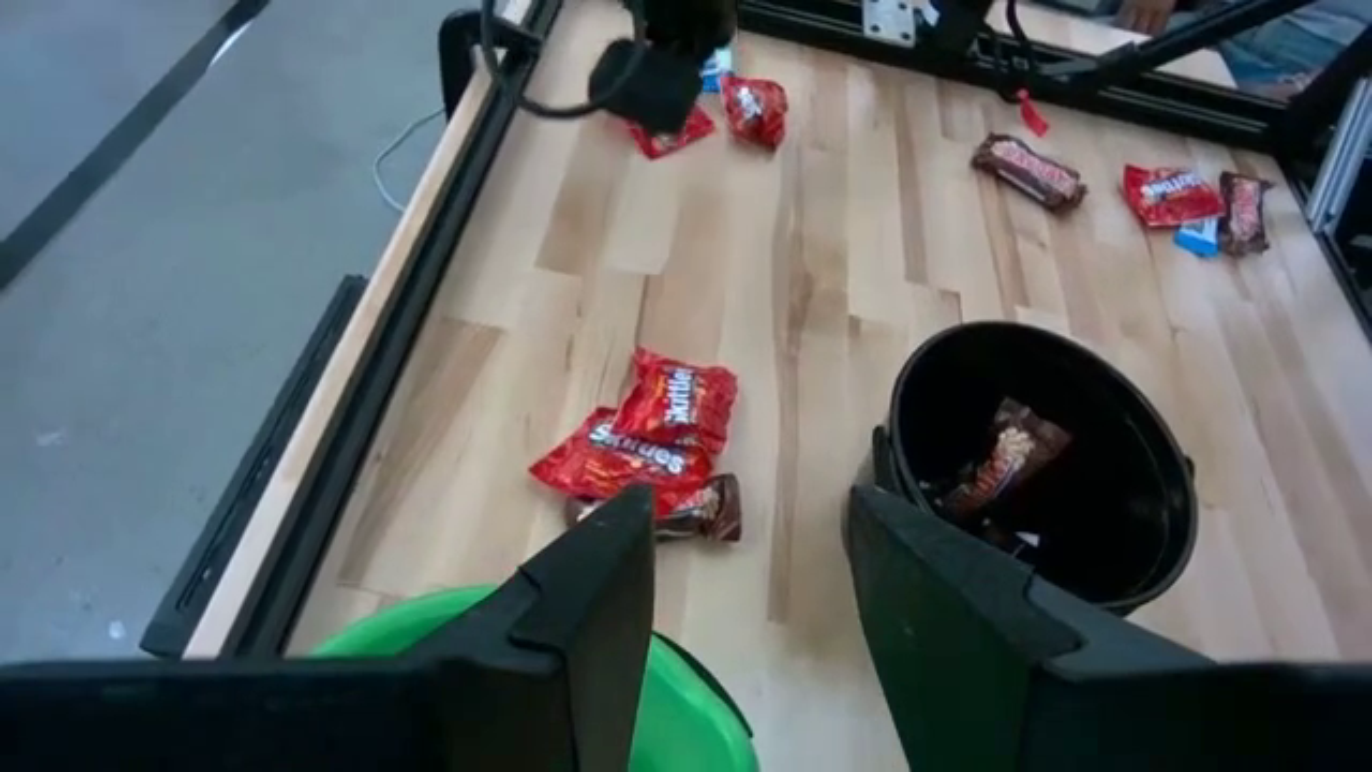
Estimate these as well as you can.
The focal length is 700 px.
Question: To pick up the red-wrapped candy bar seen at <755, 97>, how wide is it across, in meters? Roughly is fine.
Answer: 0.05 meters

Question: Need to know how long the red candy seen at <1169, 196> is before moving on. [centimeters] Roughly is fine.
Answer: 8 centimeters

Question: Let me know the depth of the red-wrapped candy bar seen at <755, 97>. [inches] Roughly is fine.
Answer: 23 inches

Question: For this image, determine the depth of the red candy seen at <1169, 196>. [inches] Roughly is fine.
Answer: 24 inches

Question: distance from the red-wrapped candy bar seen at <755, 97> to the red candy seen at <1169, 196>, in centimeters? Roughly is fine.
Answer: 38 centimeters

